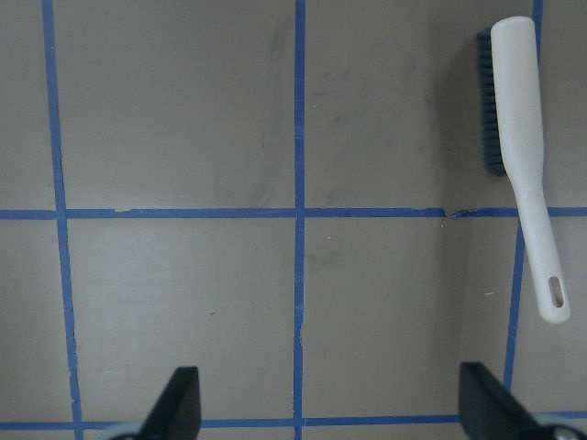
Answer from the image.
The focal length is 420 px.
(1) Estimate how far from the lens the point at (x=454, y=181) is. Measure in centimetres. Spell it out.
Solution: Forty-five centimetres
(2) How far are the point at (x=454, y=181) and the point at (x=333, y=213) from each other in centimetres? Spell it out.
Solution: Thirteen centimetres
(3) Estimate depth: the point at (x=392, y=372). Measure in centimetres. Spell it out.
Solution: Forty-eight centimetres
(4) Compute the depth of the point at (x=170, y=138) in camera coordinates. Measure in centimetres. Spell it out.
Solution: Forty-three centimetres
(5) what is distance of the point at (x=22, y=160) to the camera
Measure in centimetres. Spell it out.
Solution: Forty-three centimetres
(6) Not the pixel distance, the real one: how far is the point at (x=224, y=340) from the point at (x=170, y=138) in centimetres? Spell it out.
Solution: Twenty-two centimetres
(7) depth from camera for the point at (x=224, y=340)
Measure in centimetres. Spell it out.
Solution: Forty-six centimetres
